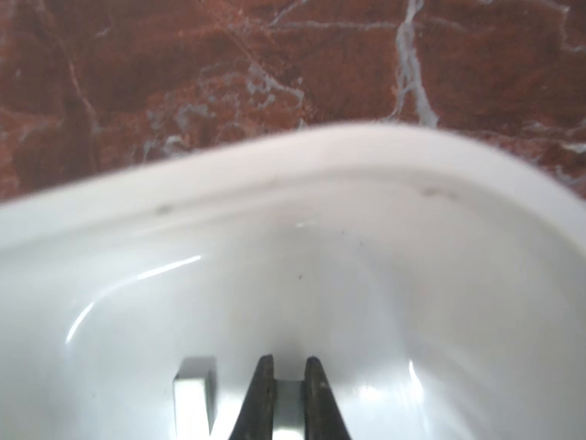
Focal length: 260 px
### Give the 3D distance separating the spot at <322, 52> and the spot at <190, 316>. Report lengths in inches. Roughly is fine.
The distance is about 4 in.

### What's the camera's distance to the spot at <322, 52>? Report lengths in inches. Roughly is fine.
Estimated at 4 in.

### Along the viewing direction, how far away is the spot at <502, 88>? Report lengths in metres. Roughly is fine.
Close to 0.10 m.

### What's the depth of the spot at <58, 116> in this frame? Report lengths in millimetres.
Roughly 97 mm.

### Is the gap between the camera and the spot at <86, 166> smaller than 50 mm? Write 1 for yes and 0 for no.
0

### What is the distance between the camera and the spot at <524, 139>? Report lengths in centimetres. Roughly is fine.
Roughly 11 cm.

